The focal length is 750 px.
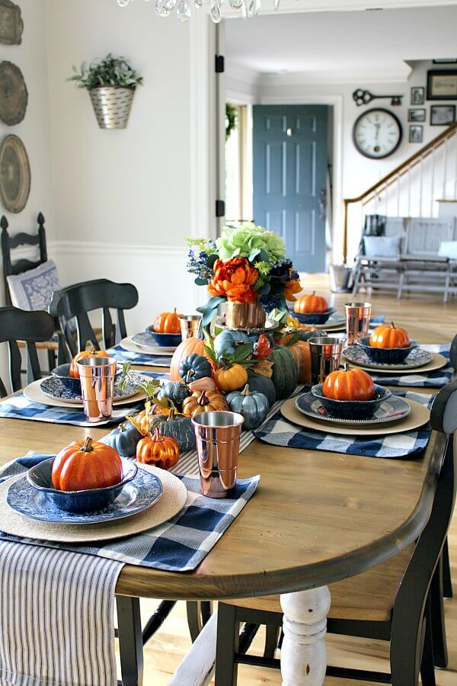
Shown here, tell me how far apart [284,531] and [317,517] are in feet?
0.26

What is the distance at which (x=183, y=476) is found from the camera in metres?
1.38

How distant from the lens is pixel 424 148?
977cm

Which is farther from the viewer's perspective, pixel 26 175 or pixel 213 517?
pixel 26 175

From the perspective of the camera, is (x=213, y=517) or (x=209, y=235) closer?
(x=213, y=517)

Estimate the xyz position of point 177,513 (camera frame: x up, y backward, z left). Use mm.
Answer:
(-269, -1192, 81)

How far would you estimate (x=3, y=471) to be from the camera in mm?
1340

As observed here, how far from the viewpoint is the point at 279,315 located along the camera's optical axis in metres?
2.14

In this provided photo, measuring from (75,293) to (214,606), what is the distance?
3.88ft

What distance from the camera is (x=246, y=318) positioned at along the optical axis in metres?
1.95

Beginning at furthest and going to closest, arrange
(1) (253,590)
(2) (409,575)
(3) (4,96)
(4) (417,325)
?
(4) (417,325), (3) (4,96), (2) (409,575), (1) (253,590)

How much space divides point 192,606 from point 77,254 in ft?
9.86

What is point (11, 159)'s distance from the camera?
163 inches

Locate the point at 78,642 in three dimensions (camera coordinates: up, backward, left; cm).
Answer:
(-43, -109, 22)

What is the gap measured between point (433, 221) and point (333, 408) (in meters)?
8.23

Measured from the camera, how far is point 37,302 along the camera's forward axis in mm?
4133

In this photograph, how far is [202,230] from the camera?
4.36 metres

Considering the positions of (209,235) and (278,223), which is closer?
(209,235)

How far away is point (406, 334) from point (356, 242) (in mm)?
8798

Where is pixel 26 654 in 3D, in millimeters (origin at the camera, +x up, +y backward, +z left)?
(-459, -1112, 298)

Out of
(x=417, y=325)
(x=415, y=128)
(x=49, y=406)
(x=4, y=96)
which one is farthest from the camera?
(x=415, y=128)

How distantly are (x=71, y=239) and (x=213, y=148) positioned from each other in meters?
1.06

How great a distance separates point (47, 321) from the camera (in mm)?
2271
